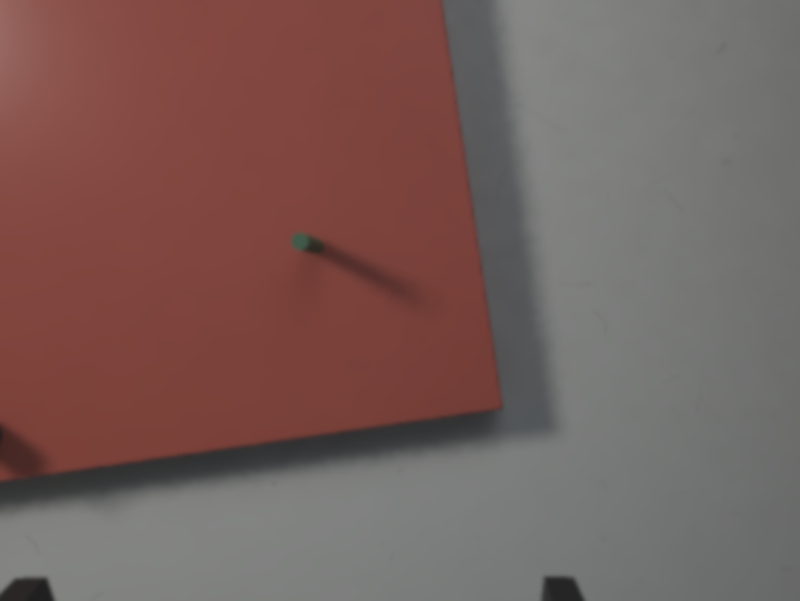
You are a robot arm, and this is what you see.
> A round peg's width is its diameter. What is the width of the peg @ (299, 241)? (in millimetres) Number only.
4
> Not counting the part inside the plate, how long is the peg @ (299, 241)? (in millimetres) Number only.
19
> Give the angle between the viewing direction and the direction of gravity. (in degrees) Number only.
5
